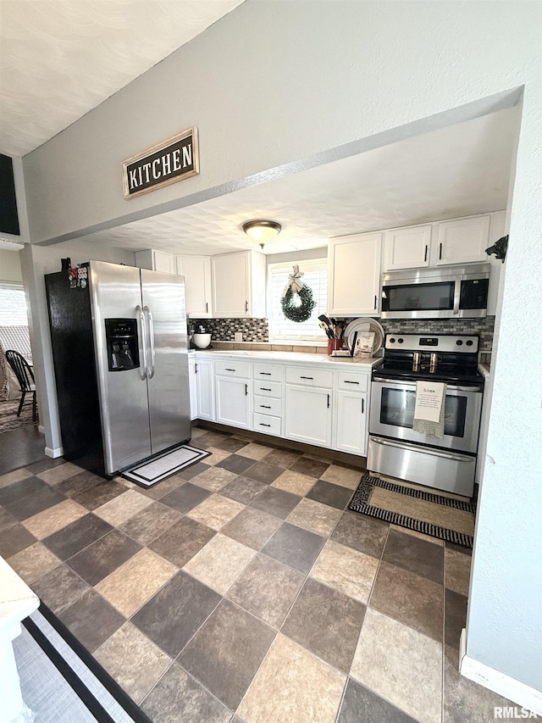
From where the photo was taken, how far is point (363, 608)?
1427mm

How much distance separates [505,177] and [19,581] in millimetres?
2841

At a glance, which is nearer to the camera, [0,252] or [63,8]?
[63,8]

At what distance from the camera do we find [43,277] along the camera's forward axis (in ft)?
9.07

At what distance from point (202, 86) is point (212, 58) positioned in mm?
112

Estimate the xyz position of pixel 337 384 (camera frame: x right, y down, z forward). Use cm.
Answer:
(61, 21, 276)

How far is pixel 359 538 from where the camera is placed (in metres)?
1.88

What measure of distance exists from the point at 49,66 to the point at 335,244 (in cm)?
231

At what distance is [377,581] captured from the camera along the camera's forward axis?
5.17ft

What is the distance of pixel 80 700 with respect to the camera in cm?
108

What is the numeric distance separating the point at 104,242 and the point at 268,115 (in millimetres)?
2595

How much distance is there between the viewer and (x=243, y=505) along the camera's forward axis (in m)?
2.21

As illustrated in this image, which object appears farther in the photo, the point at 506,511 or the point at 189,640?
the point at 189,640

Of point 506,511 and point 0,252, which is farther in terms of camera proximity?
point 0,252

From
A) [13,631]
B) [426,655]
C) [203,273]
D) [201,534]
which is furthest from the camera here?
[203,273]

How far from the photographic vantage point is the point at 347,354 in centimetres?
313

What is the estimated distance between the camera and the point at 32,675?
1.16 meters

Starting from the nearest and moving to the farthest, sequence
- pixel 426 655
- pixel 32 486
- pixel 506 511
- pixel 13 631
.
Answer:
pixel 13 631 → pixel 506 511 → pixel 426 655 → pixel 32 486

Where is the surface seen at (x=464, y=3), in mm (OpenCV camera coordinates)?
(579, -1070, 896)

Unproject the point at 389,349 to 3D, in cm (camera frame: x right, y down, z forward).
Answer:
(112, -11, 281)

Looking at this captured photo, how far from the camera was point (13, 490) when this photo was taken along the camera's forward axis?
95.3 inches

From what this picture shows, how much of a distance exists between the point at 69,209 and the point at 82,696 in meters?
2.72

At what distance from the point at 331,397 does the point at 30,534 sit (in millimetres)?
2417
